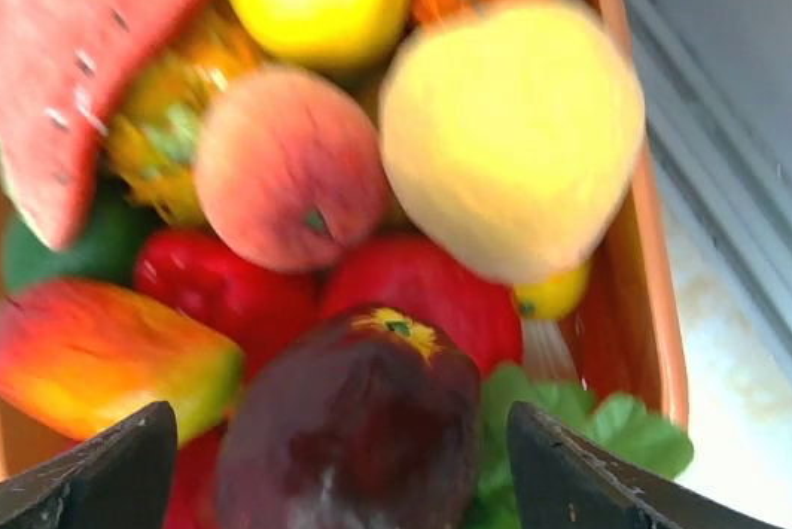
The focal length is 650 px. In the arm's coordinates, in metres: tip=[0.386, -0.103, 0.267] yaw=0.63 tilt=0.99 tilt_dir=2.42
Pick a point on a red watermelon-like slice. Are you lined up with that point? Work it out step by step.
Red watermelon-like slice: pixel (81, 17)
Where the gripper would land if lowered straight down: (346, 411)
Gap right in the picture ≈ -0.102 m
Gap up in the picture ≈ 0.127 m
Picture right, in the arm's axes = (cos(yaw), sin(yaw)) = (cos(0.63), sin(0.63)) = (0.808, 0.589)
Picture up, in the arm's axes = (-sin(yaw), cos(yaw)) = (-0.589, 0.808)
Move = gap right * picture right + gap up * picture up = -0.102 * (0.808, 0.589) + 0.127 * (-0.589, 0.808) = (-0.157, 0.043) m
New position = tip + move = (0.386, -0.103) + (-0.157, 0.043) = (0.229, -0.060) m
Distance to move = sqrt((-0.157)^2 + 0.043^2) = 0.163 m
Lined up (within 0.02 m)? 0.163 >= 0.02, so no
